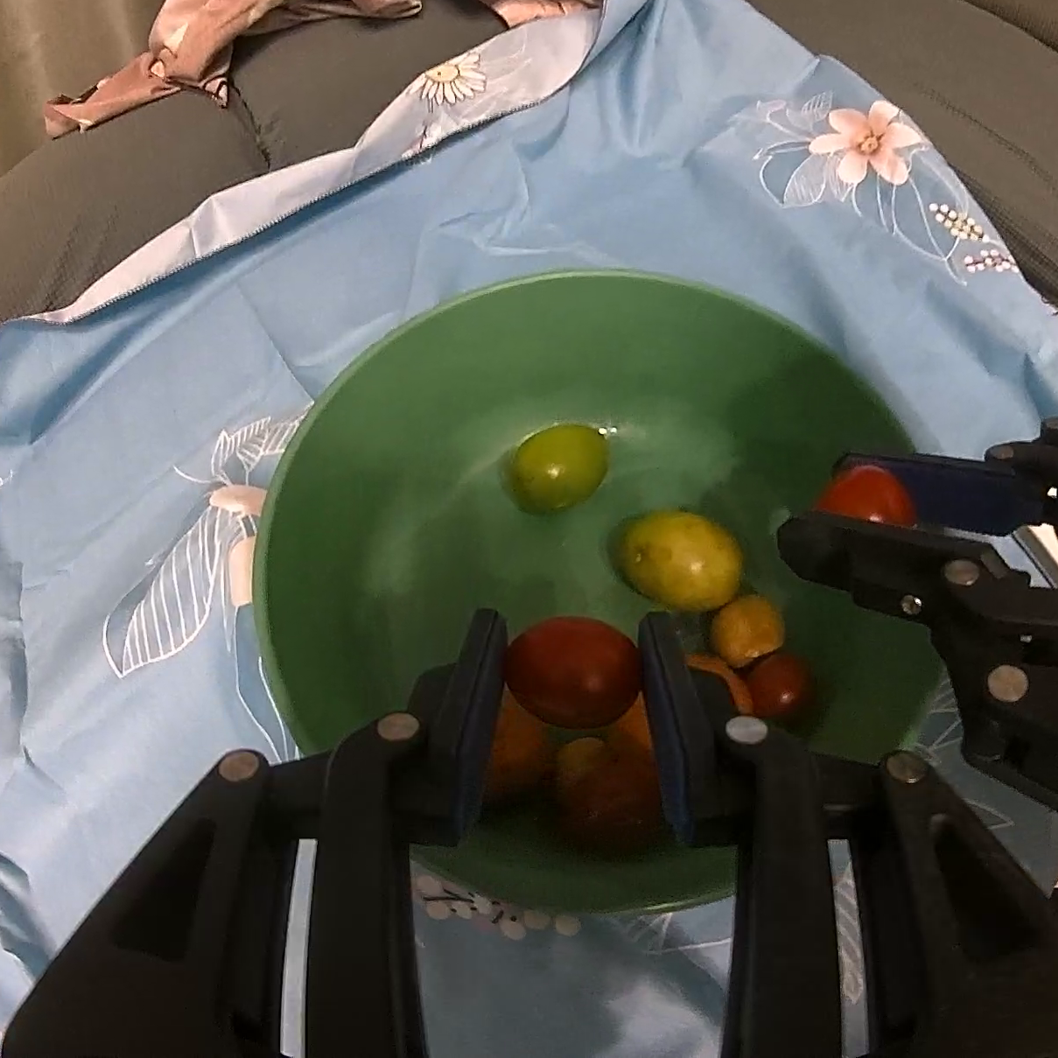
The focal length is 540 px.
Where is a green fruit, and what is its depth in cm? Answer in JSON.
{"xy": [559, 466], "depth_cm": 20.9}
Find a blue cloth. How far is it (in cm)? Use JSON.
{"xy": [137, 464], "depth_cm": 24.4}
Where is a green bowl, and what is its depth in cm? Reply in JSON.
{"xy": [367, 480], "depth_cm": 18.4}
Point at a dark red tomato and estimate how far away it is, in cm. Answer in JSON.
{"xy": [573, 670], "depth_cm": 10.7}
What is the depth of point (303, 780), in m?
0.07
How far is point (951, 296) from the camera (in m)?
0.32
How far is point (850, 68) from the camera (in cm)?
39.0
